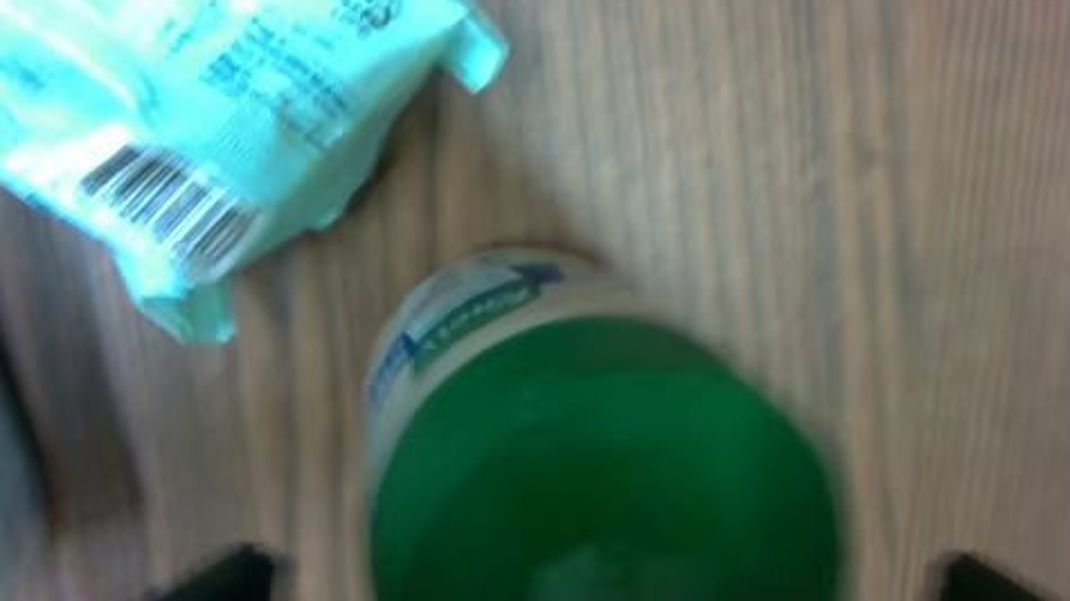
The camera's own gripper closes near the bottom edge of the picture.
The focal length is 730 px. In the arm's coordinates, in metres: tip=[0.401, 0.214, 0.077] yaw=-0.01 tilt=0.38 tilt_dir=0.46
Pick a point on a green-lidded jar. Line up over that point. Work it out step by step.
Green-lidded jar: at (609, 536)
Spot straight below the gripper: (622, 586)
Gap right in the image ≈ -0.003 m
Gap up in the image ≈ 0.010 m
Image right, in the arm's axes = (cos(yaw), sin(yaw)) = (cos(-0.01), sin(-0.01)) = (1.000, -0.010)
Image up, in the arm's axes = (-sin(yaw), cos(yaw)) = (0.010, 1.000)
Move = gap right × image right + gap up × image up = -0.003 × (1.000, -0.010) + 0.010 × (0.010, 1.000) = (-0.003, 0.010) m
Goal = tip + move = (0.401, 0.214) + (-0.003, 0.010) = (0.398, 0.224) m
Length of the move = √((-0.003)² + 0.010²) = 0.010 m
Already lined up (within 0.02 m)? 0.010 < 0.02, so yes
